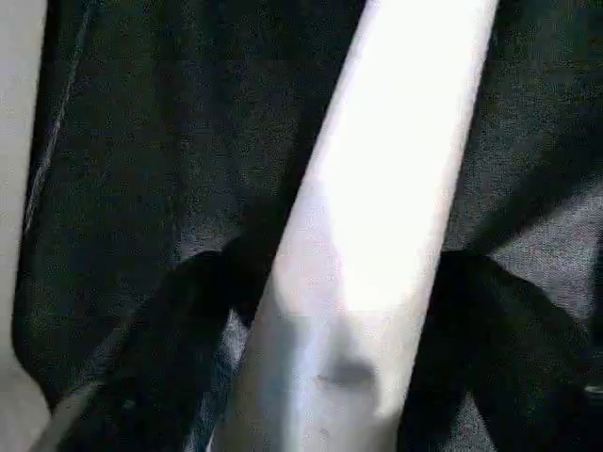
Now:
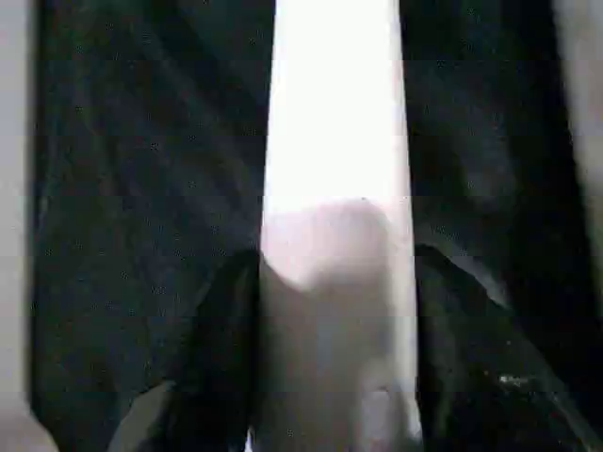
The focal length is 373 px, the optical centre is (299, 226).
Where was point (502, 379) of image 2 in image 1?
on the gripper
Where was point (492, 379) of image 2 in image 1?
on the gripper
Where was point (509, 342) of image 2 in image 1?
on the gripper
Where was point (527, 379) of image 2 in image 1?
on the gripper
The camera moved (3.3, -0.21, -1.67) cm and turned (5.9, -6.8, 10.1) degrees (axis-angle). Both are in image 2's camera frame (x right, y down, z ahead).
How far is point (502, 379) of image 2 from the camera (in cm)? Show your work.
Same point in image 1: it moves with the camera, so can't triangulate
Depth by eye ≈ 5.8 cm
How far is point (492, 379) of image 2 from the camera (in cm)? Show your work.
Same point in image 1: it moves with the camera, so can't triangulate
Depth by eye ≈ 5.9 cm
